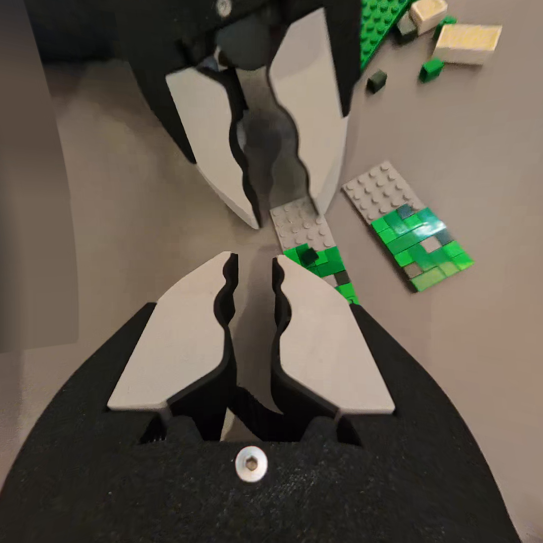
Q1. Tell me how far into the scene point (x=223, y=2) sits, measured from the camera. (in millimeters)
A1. Roughly 105 mm.

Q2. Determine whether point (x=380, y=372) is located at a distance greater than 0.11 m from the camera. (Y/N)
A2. N

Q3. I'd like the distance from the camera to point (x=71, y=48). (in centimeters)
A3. Looks like 24.0 cm.

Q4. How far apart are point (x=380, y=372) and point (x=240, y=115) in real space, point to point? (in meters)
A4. They're about 0.136 m apart.

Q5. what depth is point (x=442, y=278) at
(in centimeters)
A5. It's 15.5 cm away.

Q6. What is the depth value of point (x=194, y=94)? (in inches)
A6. 5.0 in.

